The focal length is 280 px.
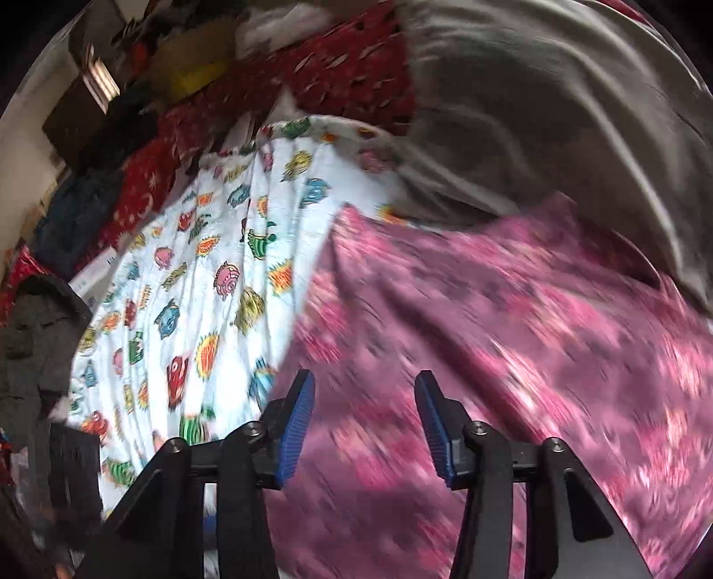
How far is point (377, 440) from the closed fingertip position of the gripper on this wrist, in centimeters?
3.9

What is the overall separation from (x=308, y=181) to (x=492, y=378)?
11.03 inches

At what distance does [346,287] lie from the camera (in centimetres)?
19.2

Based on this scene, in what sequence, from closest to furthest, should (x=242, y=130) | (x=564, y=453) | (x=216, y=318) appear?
(x=564, y=453)
(x=216, y=318)
(x=242, y=130)

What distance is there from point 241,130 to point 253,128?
1.41 inches

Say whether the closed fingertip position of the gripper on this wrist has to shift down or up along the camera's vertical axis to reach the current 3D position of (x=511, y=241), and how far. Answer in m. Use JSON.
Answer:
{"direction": "up", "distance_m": 0.086}

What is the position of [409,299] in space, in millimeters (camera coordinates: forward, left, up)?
(169, -31, 3)

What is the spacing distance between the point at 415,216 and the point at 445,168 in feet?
0.188

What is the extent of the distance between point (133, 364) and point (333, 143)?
1.288 ft

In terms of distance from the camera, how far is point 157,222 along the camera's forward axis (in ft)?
1.357

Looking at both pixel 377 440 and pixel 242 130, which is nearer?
pixel 377 440

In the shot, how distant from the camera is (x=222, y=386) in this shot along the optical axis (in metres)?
0.203

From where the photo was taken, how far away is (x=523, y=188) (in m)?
0.193

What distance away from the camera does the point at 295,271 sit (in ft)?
0.778

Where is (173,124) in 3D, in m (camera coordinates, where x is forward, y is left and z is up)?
(0.560, 0.572, 0.554)

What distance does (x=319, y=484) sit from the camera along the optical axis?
0.136 meters

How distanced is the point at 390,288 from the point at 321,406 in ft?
0.284

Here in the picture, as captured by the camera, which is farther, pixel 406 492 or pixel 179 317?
pixel 179 317

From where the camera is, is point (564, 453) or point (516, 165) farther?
point (516, 165)

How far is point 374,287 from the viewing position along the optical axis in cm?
18.1

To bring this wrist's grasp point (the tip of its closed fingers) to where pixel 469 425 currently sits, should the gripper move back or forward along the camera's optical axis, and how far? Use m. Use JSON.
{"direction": "back", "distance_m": 0.054}

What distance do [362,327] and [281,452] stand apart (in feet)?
0.363

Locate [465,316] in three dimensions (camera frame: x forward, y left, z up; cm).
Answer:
(15.4, -6.2, -0.7)

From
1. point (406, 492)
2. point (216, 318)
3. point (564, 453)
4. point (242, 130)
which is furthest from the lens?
point (242, 130)

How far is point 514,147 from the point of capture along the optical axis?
0.183 m

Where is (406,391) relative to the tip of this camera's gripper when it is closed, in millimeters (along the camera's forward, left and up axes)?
(17, -25, -12)

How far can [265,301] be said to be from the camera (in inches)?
9.08
